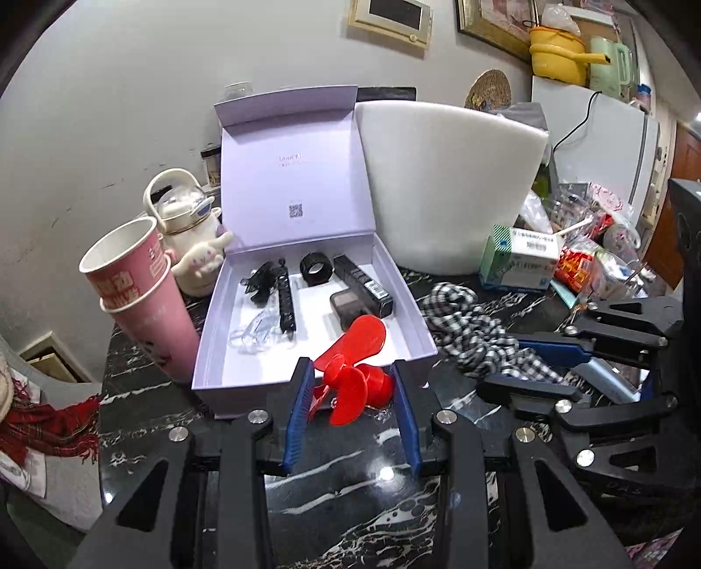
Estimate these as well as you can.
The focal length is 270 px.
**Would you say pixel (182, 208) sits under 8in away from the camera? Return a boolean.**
false

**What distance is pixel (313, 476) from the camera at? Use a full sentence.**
Measured from the camera, pixel (313, 476) is 7.6in away.

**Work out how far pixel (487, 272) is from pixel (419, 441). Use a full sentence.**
distance from pixel (487, 272) to pixel (419, 441) is roughly 13.6in

